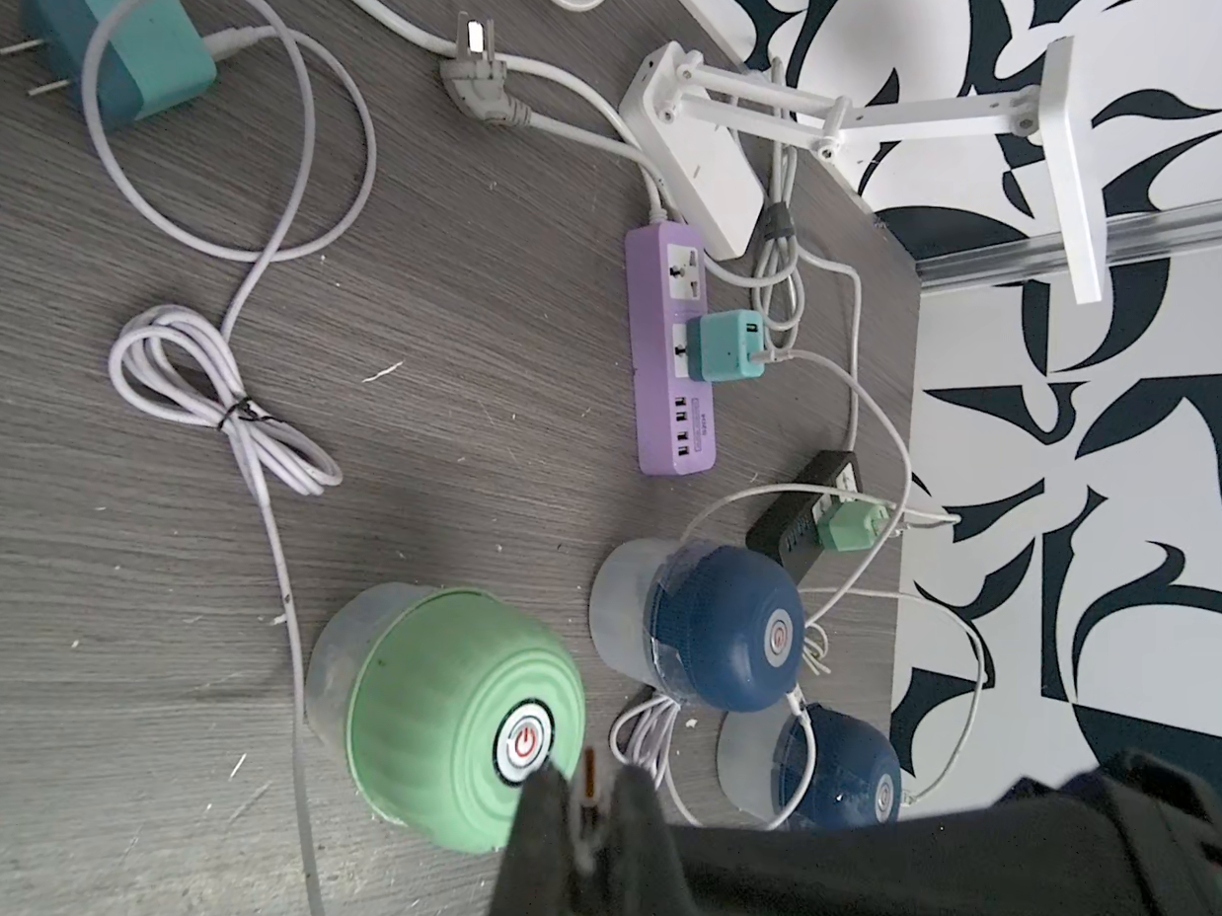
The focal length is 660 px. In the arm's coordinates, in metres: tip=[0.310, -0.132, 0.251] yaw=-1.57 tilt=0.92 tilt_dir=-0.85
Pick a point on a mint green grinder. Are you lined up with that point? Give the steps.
Mint green grinder: pixel (442, 678)
Where the gripper would land if lowered vertically: (162, 613)
Offset right in the image ≈ 0.061 m
Offset up in the image ≈ -0.016 m
Image right, in the arm's axes = (cos(yaw), sin(yaw)) = (cos(-1.57), sin(-1.57)) = (0.001, -1.000)
Image up, in the arm's axes = (-sin(yaw), cos(yaw)) = (1.000, 0.001)
Move = offset right * image right + offset up * image up = 0.061 * (0.001, -1.000) + (-0.016) * (1.000, 0.001) = (-0.016, -0.061) m
Target = tip + move = (0.310, -0.132) + (-0.016, -0.061) = (0.294, -0.193) m
Length of the move = sqrt((-0.016)^2 + (-0.061)^2) = 0.063 m
Lined up (within 0.02 m)? 0.063 >= 0.02, so no
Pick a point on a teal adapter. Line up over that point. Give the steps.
Teal adapter: pixel (725, 338)
Where the gripper would land if lowered vertically: (162, 613)
Offset right in the image ≈ 0.291 m
Offset up in the image ≈ 0.135 m
Image right, in the arm's axes = (cos(yaw), sin(yaw)) = (cos(-1.57), sin(-1.57)) = (0.001, -1.000)
Image up, in the arm's axes = (-sin(yaw), cos(yaw)) = (1.000, 0.001)
Move = offset right * image right + offset up * image up = 0.291 * (0.001, -1.000) + 0.135 * (1.000, 0.001) = (0.135, -0.291) m
Target = tip + move = (0.310, -0.132) + (0.135, -0.291) = (0.445, -0.423) m
Length of the move = sqrt(0.135^2 + (-0.291)^2) = 0.321 m
Lined up to begin with (within 0.02 m)? 0.321 >= 0.02, so no
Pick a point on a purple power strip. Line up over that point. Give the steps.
Purple power strip: pixel (666, 275)
Where the gripper would land if lowered vertically: (162, 613)
Offset right in the image ≈ 0.272 m
Offset up in the image ≈ 0.177 m
Image right, in the arm's axes = (cos(yaw), sin(yaw)) = (cos(-1.57), sin(-1.57)) = (0.001, -1.000)
Image up, in the arm's axes = (-sin(yaw), cos(yaw)) = (1.000, 0.001)
Move = offset right * image right + offset up * image up = 0.272 * (0.001, -1.000) + 0.177 * (1.000, 0.001) = (0.177, -0.272) m
Target = tip + move = (0.310, -0.132) + (0.177, -0.272) = (0.487, -0.404) m
Length of the move = sqrt(0.177^2 + (-0.272)^2) = 0.325 m
Lined up to begin with (within 0.02 m)? 0.325 >= 0.02, so no
